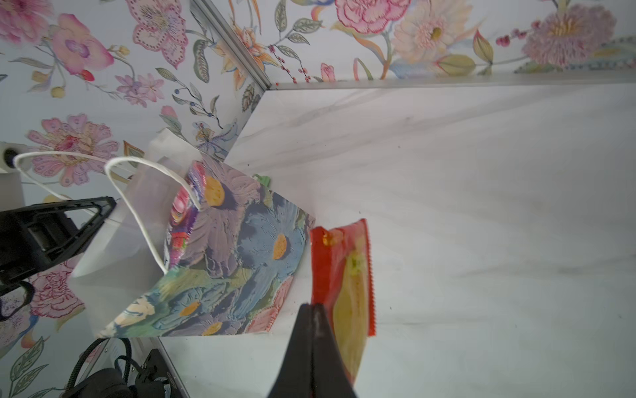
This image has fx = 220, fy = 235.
### How far back from the lens is the spot at pixel column 260, row 130 (centimetres)? Leave out the unit.
68.3

### Kindly provide the distance between the spot at pixel column 517, row 377 and the spot at pixel column 310, row 47. (in centimetres) Leave out the unit.
67.5

### How far from the spot at pixel column 343, row 105 is the spot at pixel column 160, row 283 (centimetres)? Leave out the unit.
49.7

### What's the camera's distance to the spot at pixel column 132, row 121 (centimetres)? Leave out the unit.
56.3

### How far does the spot at pixel column 132, row 121 sit from the spot at pixel column 260, row 130 (centimetres)? Leave out the unit.
32.1

### For my depth test, please say which of the spot at pixel column 517, row 377 and the spot at pixel column 160, row 283 is the farther object.
spot at pixel column 517, row 377

### Range to the spot at pixel column 343, row 105 (centimetres)? Leave out the unit.
55.2

### How much distance separates the camera from the spot at pixel column 310, row 47 (centimetres)? Leave out the unit.
58.6

